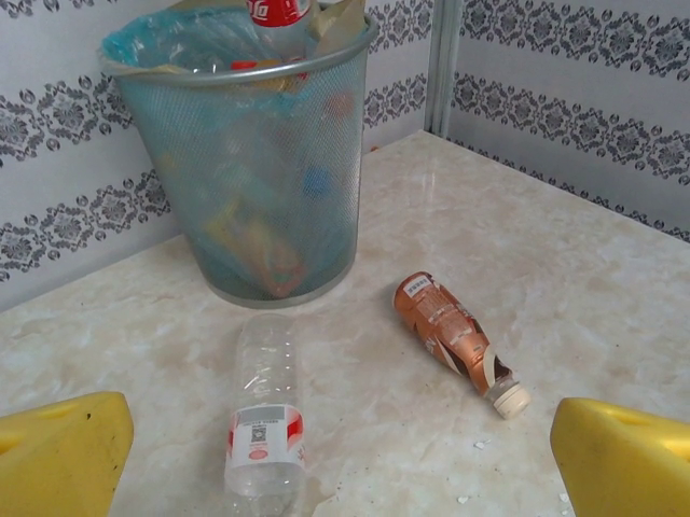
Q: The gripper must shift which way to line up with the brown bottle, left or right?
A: right
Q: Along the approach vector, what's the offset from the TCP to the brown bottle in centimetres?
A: about 26.9 cm
